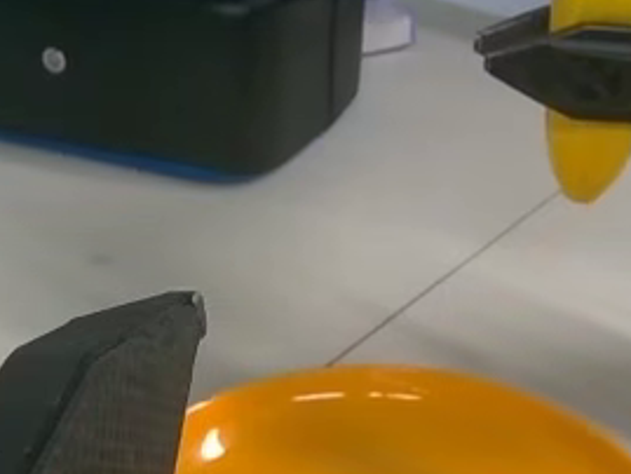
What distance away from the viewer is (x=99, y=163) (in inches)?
21.72

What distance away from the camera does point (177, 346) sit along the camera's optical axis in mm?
94

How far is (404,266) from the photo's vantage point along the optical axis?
45.8 cm

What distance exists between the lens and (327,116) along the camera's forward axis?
59.3cm

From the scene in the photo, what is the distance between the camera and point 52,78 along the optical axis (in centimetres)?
53.3

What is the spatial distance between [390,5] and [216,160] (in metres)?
0.280

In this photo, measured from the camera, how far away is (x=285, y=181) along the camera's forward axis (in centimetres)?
53.9

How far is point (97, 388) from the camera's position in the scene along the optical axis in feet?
0.250

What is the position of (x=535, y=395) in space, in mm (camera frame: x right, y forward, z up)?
(81, 331, -58)

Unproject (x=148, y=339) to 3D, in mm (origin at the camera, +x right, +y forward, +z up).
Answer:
(-15, 88, -9)

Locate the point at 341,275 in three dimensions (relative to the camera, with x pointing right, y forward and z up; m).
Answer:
(0.013, 0.449, -0.019)

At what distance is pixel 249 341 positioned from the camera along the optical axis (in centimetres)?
40.1

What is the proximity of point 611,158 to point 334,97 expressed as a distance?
1.082 ft

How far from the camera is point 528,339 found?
1.318 ft

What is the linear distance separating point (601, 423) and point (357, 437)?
9.7 cm
